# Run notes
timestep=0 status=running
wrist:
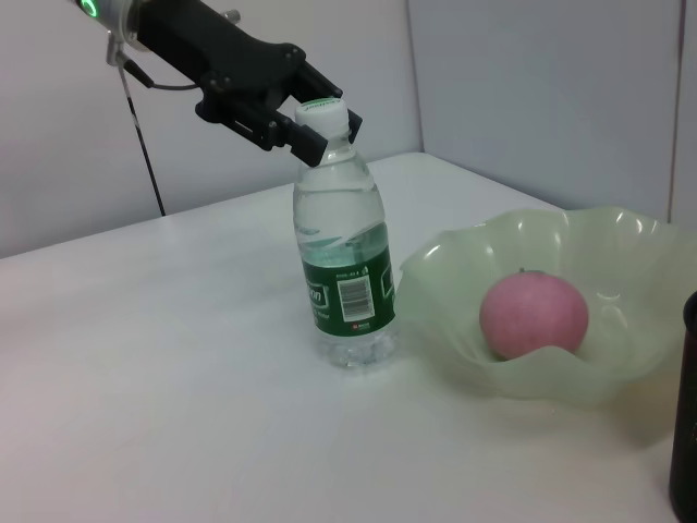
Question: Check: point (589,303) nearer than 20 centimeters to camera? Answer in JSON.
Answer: {"result": false}

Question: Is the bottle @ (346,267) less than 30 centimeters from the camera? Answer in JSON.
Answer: {"result": false}

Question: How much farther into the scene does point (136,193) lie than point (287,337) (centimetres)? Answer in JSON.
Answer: {"result_cm": 30.4}

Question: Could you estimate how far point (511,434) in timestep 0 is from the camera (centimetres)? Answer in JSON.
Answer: {"result_cm": 38.3}

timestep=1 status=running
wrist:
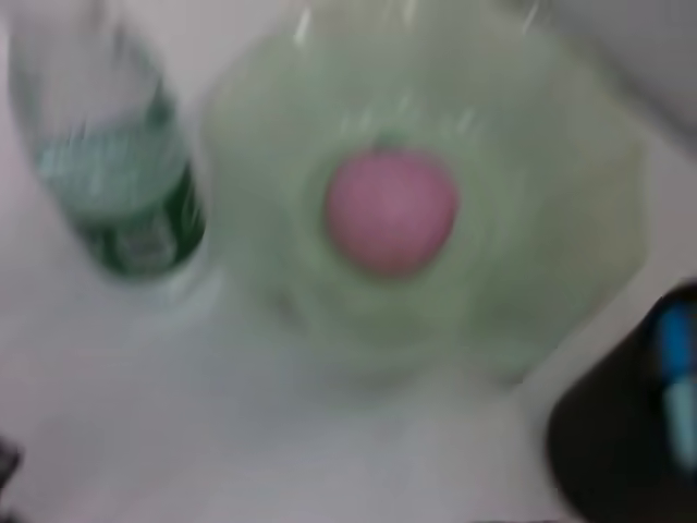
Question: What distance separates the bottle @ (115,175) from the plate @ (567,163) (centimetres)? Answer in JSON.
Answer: {"result_cm": 24.4}

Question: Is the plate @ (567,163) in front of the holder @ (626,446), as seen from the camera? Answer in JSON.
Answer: {"result": false}

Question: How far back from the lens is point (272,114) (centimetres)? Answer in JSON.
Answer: {"result_cm": 36.6}

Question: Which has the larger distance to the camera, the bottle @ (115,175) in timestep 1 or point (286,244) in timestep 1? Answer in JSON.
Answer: {"result": "point (286,244) in timestep 1"}

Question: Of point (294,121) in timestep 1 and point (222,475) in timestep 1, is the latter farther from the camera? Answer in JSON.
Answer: {"result": false}

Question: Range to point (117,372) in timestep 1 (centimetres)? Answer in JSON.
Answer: {"result_cm": 33.0}

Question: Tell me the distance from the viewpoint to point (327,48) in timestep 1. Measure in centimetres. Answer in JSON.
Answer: {"result_cm": 37.5}

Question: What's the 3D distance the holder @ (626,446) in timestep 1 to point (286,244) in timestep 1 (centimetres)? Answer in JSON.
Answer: {"result_cm": 19.6}

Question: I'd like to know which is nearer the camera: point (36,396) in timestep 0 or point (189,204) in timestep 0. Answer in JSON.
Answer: {"result": "point (36,396) in timestep 0"}

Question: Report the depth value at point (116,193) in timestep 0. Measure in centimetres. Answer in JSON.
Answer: {"result_cm": 81.3}

